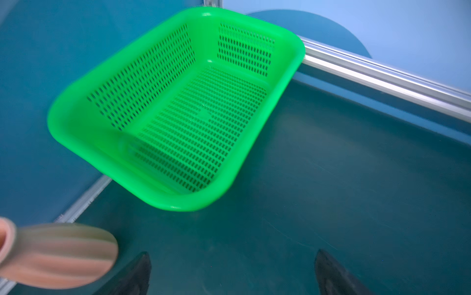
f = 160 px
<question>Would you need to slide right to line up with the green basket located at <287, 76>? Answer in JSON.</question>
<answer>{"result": true}</answer>
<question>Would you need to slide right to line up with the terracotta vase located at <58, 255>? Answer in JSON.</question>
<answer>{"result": false}</answer>
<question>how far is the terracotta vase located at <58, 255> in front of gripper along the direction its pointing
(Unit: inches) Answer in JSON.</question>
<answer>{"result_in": 1.4}</answer>
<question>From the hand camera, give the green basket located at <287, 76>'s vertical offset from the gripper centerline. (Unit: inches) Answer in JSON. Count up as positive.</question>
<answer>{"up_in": 2.9}</answer>
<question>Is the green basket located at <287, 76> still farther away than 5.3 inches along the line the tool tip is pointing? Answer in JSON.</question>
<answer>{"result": true}</answer>
